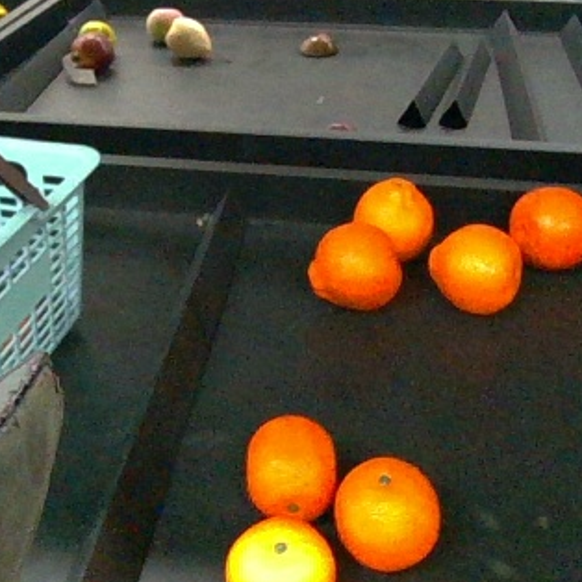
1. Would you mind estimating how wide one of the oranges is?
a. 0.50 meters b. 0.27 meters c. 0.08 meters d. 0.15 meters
c.
